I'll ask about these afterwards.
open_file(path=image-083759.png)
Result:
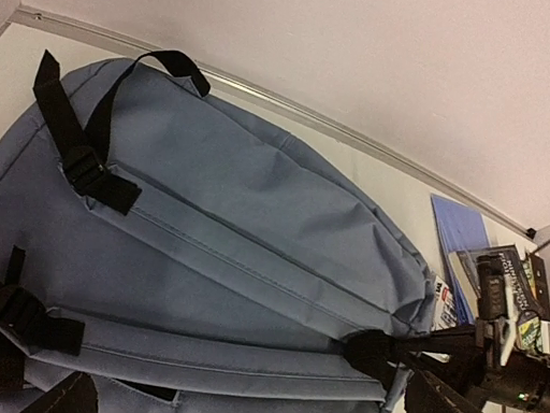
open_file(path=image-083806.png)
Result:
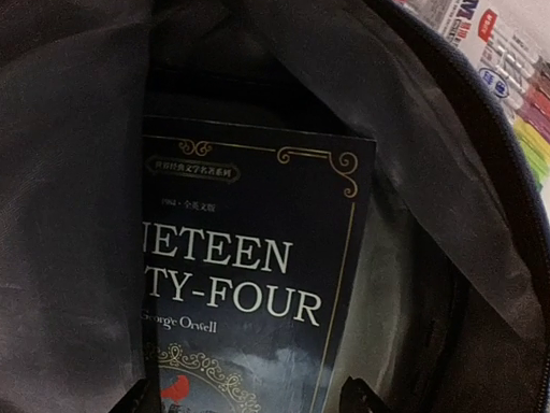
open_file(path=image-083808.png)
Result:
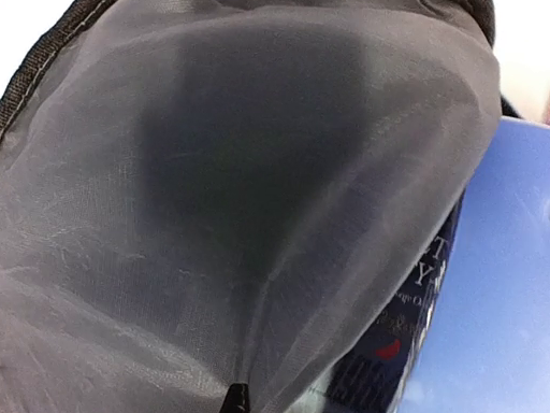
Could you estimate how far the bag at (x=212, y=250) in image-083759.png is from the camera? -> It's about 12.0 in away.
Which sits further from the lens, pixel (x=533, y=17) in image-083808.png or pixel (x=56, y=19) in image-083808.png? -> I think pixel (x=56, y=19) in image-083808.png.
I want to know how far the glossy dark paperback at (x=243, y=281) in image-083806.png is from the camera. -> The glossy dark paperback at (x=243, y=281) in image-083806.png sits about 5.8 in away.
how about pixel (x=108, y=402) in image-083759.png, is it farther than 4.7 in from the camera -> yes
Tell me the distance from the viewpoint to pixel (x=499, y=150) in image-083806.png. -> The depth is 3.5 in.
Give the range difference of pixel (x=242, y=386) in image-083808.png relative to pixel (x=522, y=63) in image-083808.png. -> Approximately -6.1 in.
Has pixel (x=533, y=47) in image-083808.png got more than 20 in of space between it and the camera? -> no
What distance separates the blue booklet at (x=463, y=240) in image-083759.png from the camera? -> That's 22.2 in.
